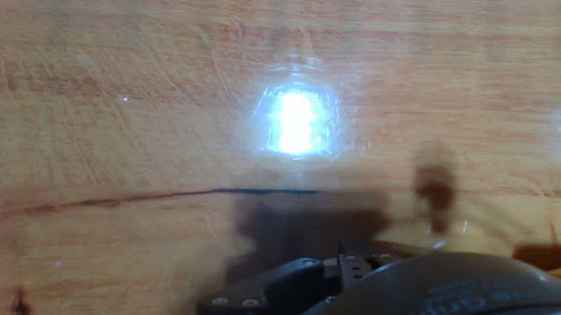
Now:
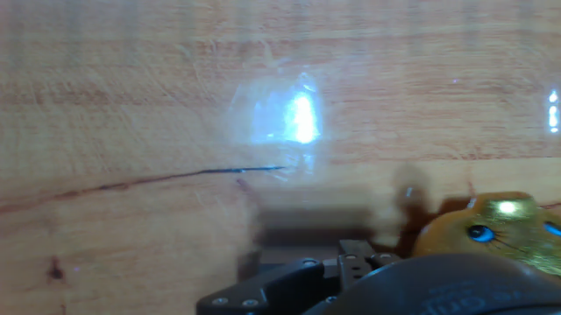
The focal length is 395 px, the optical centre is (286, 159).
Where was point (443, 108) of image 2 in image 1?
[524, 129]
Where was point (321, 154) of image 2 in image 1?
[366, 178]
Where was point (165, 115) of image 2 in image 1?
[172, 116]
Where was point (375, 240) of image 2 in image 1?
hidden
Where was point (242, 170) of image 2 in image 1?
[265, 191]
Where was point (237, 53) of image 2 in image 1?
[269, 43]
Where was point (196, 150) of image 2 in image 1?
[209, 162]
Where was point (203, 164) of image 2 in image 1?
[217, 181]
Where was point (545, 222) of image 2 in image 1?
out of view
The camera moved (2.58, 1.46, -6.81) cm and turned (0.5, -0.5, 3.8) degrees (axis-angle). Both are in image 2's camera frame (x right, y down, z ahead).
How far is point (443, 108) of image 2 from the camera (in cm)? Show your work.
In image 1: (524, 129)
Lens distortion: small
With the camera's turn undone = (524, 129) rotated by (-0.5, 0.5, -3.8) degrees = (526, 116)
Parallax in x = 526 − 443 = 83 px
Pixels from centre = 526 − 286 = 240 px
Depth = (focal length × move right − pixels from centre × move ahead) ÷ parallax = (395 × 2.58 − 240 × (-6.81)) ÷ 83 = (1019.1 − (-1634.4)) ÷ 83 = 2653.5 ÷ 83 = 32.0 cm
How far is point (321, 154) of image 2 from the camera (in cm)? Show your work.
In image 1: (366, 178)
Lens distortion: small
With the camera's turn undone = (366, 178) rotated by (-0.5, 0.5, -3.8) degrees = (371, 176)
Parallax in x = 371 − 321 = 50 px
Pixels from centre = 371 − 286 = 85 px
Depth = (focal length × move right − pixels from centre × move ahead) ÷ parallax = (395 × 2.58 − 85 × (-6.81)) ÷ 50 = (1019.1 − (-578.85)) ÷ 50 = 1597.95 ÷ 50 = 32.0 cm
